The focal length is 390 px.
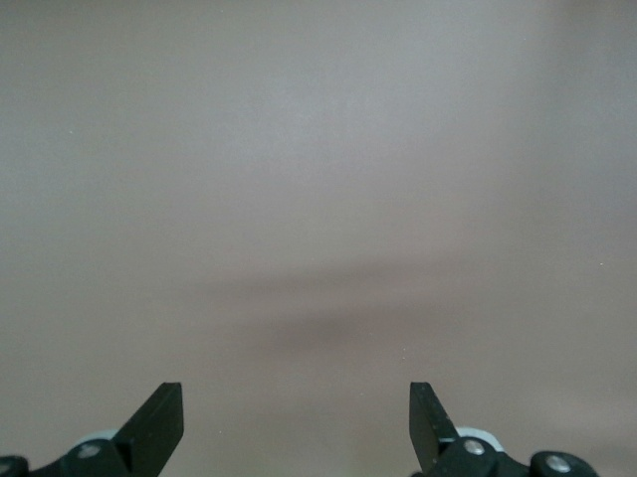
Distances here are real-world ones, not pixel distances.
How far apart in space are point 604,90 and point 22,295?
95.4cm

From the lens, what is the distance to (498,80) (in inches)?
22.22

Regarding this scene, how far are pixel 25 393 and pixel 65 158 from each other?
400mm

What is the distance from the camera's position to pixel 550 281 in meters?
0.61

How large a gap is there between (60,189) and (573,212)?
795mm

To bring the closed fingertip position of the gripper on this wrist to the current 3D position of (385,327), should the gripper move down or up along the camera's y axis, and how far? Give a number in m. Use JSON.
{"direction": "down", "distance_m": 0.075}

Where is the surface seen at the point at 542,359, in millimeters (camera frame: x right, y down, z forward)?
(367, 194, 635)

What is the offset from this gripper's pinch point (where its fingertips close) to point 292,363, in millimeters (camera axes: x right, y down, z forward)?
(-38, 136, 470)

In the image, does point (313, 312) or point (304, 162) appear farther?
point (313, 312)

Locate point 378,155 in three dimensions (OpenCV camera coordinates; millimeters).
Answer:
(86, -132, 581)

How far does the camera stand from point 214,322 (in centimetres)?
62.3

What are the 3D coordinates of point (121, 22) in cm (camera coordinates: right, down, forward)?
(-28.7, -31.8, 54.9)

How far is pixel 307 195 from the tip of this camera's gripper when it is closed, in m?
0.45

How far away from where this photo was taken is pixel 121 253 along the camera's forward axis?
0.60 metres

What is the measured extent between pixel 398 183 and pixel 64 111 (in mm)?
512

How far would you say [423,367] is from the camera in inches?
25.05

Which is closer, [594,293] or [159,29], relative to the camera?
[159,29]

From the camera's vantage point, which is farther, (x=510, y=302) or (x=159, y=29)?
(x=510, y=302)

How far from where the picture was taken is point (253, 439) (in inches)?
25.84

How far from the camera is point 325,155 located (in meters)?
0.58

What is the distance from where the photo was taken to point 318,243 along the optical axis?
603 millimetres

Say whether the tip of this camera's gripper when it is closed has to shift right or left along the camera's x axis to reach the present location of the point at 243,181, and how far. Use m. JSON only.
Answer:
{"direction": "left", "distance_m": 0.109}

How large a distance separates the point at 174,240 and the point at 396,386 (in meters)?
0.43

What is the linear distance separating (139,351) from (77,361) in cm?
10.7

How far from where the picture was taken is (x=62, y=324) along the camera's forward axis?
623 mm
